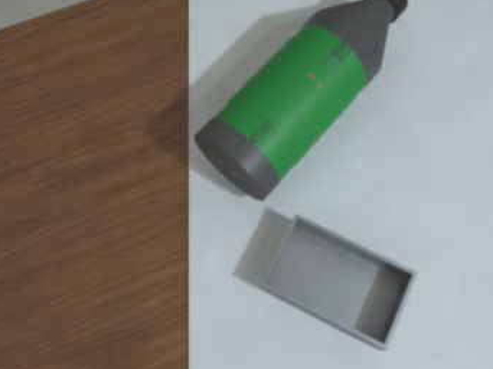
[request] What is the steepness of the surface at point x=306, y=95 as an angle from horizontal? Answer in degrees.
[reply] 23
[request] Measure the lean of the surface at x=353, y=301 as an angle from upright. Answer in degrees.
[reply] 90
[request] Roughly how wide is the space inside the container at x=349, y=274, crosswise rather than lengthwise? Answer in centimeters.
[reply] 4.7
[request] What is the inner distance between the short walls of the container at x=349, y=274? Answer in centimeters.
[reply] 8.0
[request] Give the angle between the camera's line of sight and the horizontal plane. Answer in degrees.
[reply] 73
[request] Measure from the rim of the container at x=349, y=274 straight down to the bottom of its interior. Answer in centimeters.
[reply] 2.1
